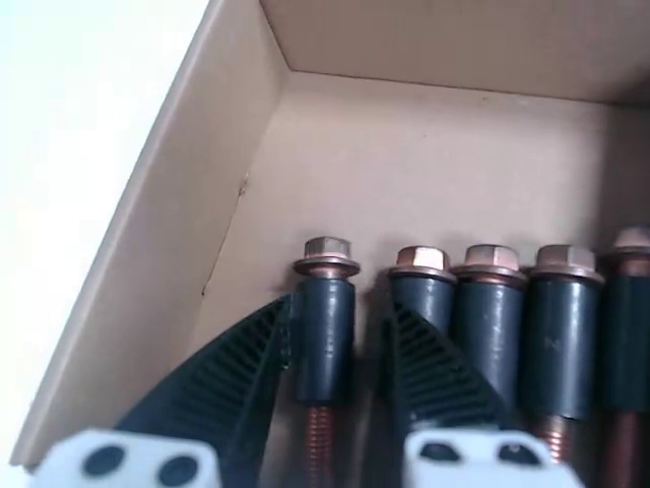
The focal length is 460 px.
Tell me the distance from the viewpoint to the spot at (25,166). In inches, please. Reply in plain English.
The spot at (25,166) lies at roughly 7.9 in from the camera.
Measure the straight-line distance from the spot at (182,470) to the spot at (309,258). In inches, please. Reply in plain English.
The actual distance between the spot at (182,470) and the spot at (309,258) is close to 2.7 in.
What's the camera depth reading for the spot at (309,258) in inches? Reply in plain English.
The depth at the spot at (309,258) is 5.2 in.
